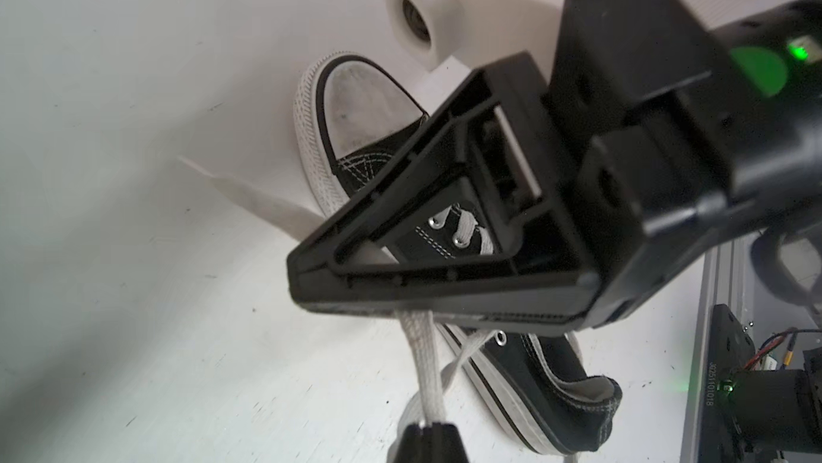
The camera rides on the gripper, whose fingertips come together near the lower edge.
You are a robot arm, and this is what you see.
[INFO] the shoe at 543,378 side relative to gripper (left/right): Right
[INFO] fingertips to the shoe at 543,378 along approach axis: 0.101 m
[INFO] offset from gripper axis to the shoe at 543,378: Right: 0.061 m, then down: 0.091 m
